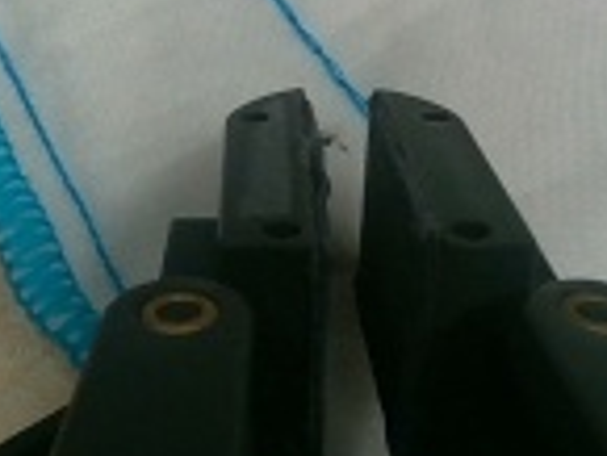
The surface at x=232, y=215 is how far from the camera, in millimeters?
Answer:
80 mm
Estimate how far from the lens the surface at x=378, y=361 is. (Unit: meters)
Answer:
0.090 m
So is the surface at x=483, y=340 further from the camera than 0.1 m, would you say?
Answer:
no
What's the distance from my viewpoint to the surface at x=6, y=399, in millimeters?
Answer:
104 mm
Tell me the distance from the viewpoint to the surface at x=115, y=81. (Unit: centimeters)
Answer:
12.2 cm
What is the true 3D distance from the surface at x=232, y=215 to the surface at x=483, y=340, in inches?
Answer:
0.9 in
